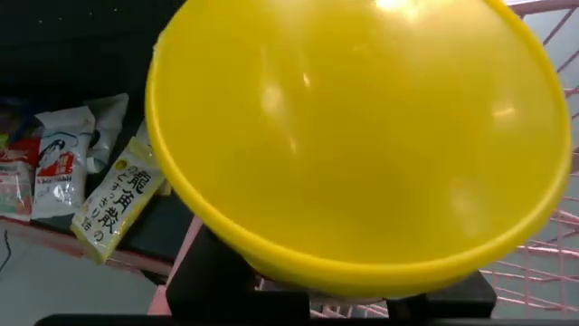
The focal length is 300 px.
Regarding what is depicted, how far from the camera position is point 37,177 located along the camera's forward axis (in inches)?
22.66

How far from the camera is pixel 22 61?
2.016 feet

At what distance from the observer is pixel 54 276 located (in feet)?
3.765

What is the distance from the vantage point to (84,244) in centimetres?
48.9

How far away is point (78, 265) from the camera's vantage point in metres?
1.131

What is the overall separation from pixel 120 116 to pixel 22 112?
0.819 ft

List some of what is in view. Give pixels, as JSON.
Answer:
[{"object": "yellow lid", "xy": [362, 135]}]

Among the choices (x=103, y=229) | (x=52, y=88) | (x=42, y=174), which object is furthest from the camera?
(x=52, y=88)

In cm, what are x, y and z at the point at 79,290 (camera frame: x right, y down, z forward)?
(-75.4, 45.5, 108.1)

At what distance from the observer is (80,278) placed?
1101 millimetres

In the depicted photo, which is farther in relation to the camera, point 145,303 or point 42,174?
point 145,303

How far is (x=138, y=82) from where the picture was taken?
1.886 feet

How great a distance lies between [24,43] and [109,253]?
1.408 ft

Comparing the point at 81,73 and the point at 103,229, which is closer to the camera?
the point at 103,229

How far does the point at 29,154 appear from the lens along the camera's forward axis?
1.973ft

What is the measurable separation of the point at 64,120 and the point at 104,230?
27.4 centimetres

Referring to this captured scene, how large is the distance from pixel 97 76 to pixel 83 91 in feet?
0.319

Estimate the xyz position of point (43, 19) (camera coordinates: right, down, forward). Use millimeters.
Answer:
(-394, -234, 483)
